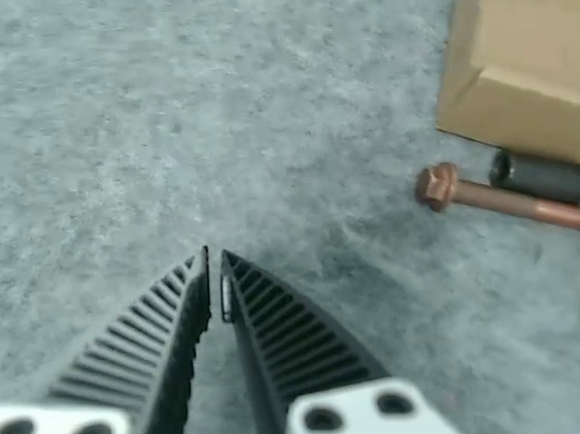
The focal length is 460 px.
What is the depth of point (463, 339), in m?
0.164
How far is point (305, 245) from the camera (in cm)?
17.7
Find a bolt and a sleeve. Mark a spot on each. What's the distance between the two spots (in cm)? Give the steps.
Bolt: pixel (511, 201), depth ≈ 17.9 cm
Sleeve: pixel (541, 177), depth ≈ 17.8 cm
Offset in the image plane ≈ 1.4 cm
Depth offset = 17.9 − 17.8 = 0.1 cm
Distance = √(offset in the image plane² + depth offset²) = √(1.4² + 0.1²) = 1.4 cm
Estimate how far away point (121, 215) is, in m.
0.182
